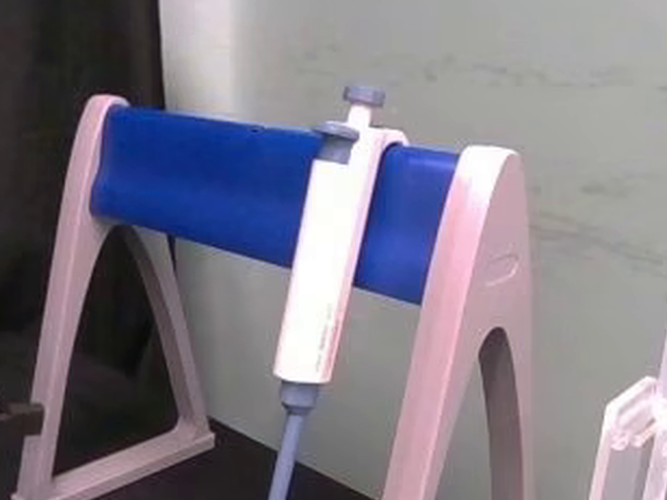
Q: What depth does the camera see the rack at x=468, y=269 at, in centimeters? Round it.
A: Estimated at 36 centimeters.
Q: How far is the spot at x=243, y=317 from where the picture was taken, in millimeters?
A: It's roughly 1129 millimeters from the lens.
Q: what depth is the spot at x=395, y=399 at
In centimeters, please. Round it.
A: Its depth is about 98 centimeters.
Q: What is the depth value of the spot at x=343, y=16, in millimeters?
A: Estimated at 919 millimeters.
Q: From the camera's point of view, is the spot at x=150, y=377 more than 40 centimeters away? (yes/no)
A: yes
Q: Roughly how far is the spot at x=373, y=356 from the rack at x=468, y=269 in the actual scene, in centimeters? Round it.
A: I get 63 centimeters.
